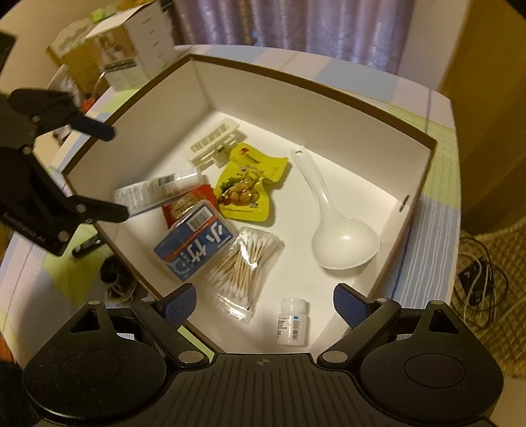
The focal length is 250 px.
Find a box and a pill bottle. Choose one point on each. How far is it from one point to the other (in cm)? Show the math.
Box: pixel (417, 183), depth ≈ 18.5 cm
Pill bottle: pixel (291, 322), depth ≈ 22.3 cm
Offset in the image plane ≈ 17.0 cm
Depth offset = 22.3 − 18.5 = 3.8 cm
Straight-line distance = √(offset in the image plane² + depth offset²) = √(17.0² + 3.8²) = 17.4 cm
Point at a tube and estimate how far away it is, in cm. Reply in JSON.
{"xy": [155, 191], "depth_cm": 30.2}
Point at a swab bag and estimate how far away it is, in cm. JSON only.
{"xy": [245, 263], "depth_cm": 26.0}
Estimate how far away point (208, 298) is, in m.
0.261
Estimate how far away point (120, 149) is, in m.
0.287
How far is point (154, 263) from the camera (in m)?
0.277
